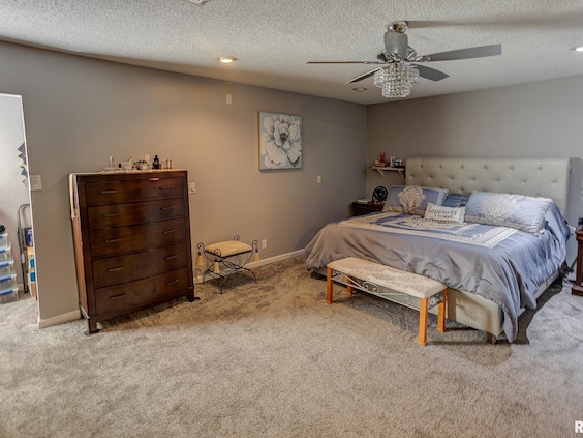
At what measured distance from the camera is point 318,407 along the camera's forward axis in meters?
2.10

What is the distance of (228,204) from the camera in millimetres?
4366

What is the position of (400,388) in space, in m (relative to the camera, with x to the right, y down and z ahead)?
(0.68, 1.06, 2.25)

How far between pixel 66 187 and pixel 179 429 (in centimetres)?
229

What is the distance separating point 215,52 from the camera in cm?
303

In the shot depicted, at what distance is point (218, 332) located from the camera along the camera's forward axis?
9.84 ft

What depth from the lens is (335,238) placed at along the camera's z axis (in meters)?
3.93

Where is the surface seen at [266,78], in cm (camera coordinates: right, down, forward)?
(-28, -156, 401)

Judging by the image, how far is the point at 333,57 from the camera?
3.18 m

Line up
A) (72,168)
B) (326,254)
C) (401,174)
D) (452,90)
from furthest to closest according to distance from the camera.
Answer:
1. (401,174)
2. (452,90)
3. (326,254)
4. (72,168)

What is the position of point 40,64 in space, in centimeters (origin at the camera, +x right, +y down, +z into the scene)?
(-203, -125, 294)

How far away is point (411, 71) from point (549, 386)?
220 centimetres

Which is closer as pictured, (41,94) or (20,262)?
(41,94)

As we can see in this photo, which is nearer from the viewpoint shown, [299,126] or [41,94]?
[41,94]

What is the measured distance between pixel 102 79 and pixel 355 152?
12.5ft

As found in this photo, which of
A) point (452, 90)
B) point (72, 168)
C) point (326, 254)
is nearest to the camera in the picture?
point (72, 168)

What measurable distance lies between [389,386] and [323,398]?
1.43 ft

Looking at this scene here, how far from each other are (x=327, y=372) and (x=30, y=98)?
122 inches

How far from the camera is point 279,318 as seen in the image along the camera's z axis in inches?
128

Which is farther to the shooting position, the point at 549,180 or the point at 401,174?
the point at 401,174

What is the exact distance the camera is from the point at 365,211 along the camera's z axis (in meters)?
5.64

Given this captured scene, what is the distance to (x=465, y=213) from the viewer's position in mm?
4123

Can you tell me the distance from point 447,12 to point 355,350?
92.3 inches
